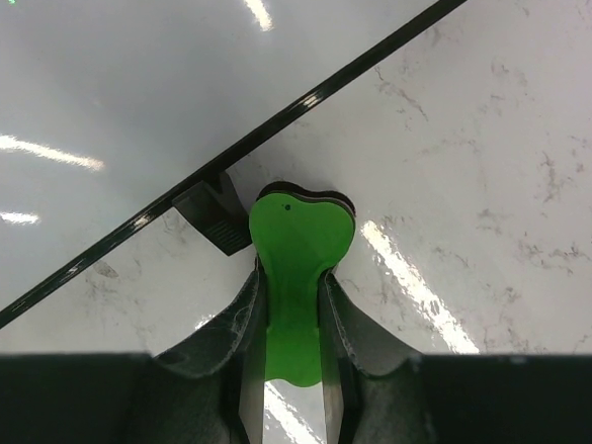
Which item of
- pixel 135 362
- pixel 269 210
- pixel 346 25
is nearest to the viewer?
pixel 135 362

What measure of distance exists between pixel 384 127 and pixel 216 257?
0.088 m

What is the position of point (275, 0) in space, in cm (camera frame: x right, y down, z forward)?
(-0.8, -8.9, 15.9)

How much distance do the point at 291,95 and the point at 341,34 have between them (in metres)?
0.031

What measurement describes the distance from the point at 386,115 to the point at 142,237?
114 millimetres

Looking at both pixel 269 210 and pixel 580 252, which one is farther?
pixel 580 252

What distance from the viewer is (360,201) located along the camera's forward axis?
16.2 cm

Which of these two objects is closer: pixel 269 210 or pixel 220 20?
pixel 269 210

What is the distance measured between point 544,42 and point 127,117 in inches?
6.74

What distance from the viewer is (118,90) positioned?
0.165 metres

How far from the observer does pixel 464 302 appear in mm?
163

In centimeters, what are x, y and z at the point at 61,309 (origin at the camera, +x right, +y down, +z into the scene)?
(-10.3, 3.9, 17.3)

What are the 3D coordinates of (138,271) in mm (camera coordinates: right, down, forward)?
(-68, 21, 170)

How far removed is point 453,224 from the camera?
0.527 ft

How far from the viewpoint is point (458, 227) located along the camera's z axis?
16.1 cm

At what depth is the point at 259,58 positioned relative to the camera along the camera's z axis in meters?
0.161

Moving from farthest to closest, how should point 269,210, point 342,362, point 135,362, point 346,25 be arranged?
point 346,25 > point 269,210 > point 342,362 > point 135,362

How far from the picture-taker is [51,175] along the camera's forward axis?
16.9 cm

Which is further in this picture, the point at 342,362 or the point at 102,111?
the point at 102,111

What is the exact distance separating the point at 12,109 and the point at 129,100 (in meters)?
0.051

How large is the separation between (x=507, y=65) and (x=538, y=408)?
16.0 centimetres

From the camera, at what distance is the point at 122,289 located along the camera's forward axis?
0.171 metres

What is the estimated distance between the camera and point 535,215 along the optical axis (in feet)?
0.520
